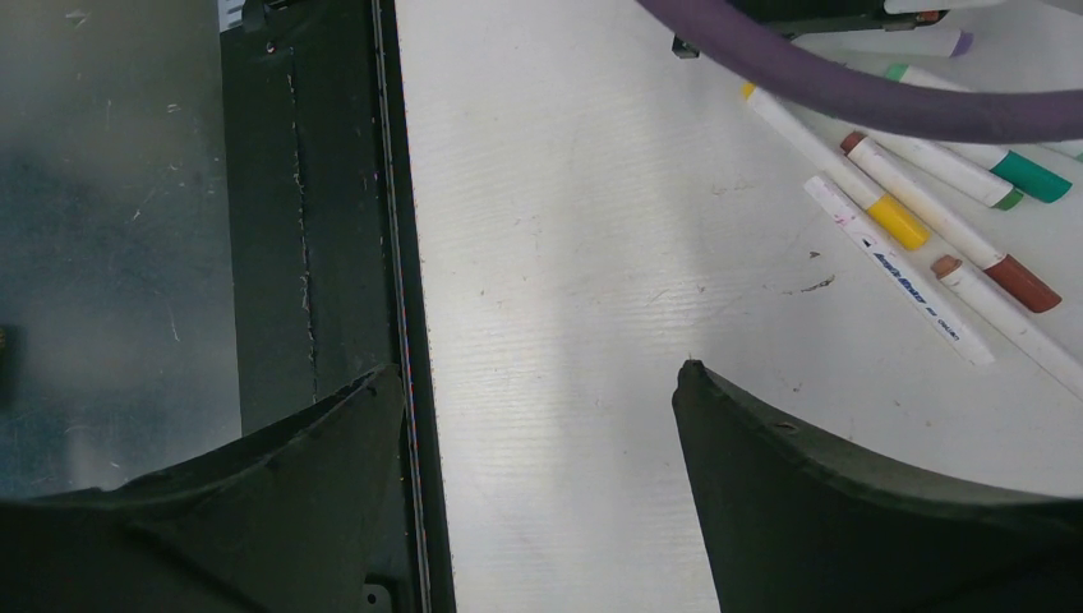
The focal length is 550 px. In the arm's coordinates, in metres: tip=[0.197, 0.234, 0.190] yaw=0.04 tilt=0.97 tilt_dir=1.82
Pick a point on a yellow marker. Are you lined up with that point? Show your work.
Yellow marker: at (837, 166)
Where the gripper would land if lowered vertically: (630, 358)
Gap right in the image ≈ 0.110 m
Gap up in the image ≈ 0.101 m
Image right, in the arm's axes = (cos(yaw), sin(yaw)) = (cos(0.04), sin(0.04)) = (0.999, 0.040)
Image up, in the arm's axes = (-sin(yaw), cos(yaw)) = (-0.040, 0.999)
Move = gap right × image right + gap up × image up = 0.110 × (0.999, 0.040) + 0.101 × (-0.040, 0.999) = (0.106, 0.105) m
New position = tip + move = (0.197, 0.234) + (0.106, 0.105) = (0.303, 0.339) m
Length of the move = √(0.106² + 0.105²) = 0.149 m
Lined up (within 0.02 m)? 0.149 ≥ 0.02, so no
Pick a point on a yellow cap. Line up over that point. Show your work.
Yellow cap: at (885, 211)
Where the gripper would land if lowered vertically: (630, 358)
Gap right in the image ≈ 0.132 m
Gap up in the image ≈ 0.076 m
Image right, in the arm's axes = (cos(yaw), sin(yaw)) = (cos(0.04), sin(0.04)) = (0.999, 0.040)
Image up, in the arm's axes = (-sin(yaw), cos(yaw)) = (-0.040, 0.999)
Move = gap right × image right + gap up × image up = 0.132 × (0.999, 0.040) + 0.076 × (-0.040, 0.999) = (0.129, 0.081) m
New position = tip + move = (0.197, 0.234) + (0.129, 0.081) = (0.326, 0.315) m
Length of the move = √(0.129² + 0.081²) = 0.152 m
Lined up before moving (within 0.02 m)? 0.152 ≥ 0.02, so no
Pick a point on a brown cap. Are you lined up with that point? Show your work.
Brown cap: at (1009, 273)
Where the gripper would land if lowered vertically: (630, 358)
Gap right in the image ≈ 0.183 m
Gap up in the image ≈ 0.042 m
Image right, in the arm's axes = (cos(yaw), sin(yaw)) = (cos(0.04), sin(0.04)) = (0.999, 0.040)
Image up, in the arm's axes = (-sin(yaw), cos(yaw)) = (-0.040, 0.999)
Move = gap right × image right + gap up × image up = 0.183 × (0.999, 0.040) + 0.042 × (-0.040, 0.999) = (0.181, 0.049) m
New position = tip + move = (0.197, 0.234) + (0.181, 0.049) = (0.378, 0.283) m
Length of the move = √(0.181² + 0.049²) = 0.188 m
Lined up (within 0.02 m)? 0.188 ≥ 0.02, so no
